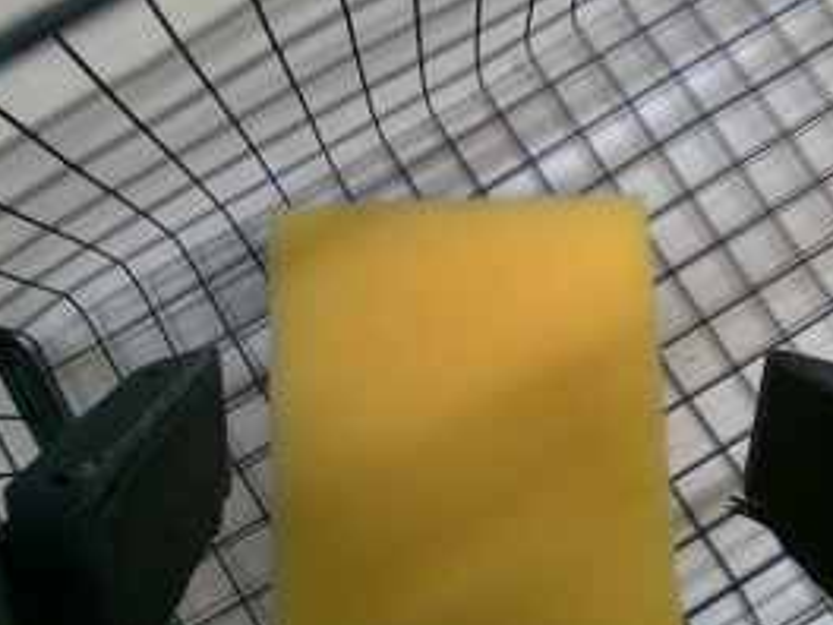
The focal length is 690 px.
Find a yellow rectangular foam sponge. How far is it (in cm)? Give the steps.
Location: (471, 519)
Edges: (276, 462), (664, 458)
Size in the image = √((664 - 276)² + (462 - 458)²) = 388 px
True size ≈ 6.7 cm
Depth = focal length × true size / size in the image = 690 × 6.7 / 388 = 11.9 cm
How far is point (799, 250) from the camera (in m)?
0.153
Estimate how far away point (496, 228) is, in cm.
12.3
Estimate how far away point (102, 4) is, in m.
0.089
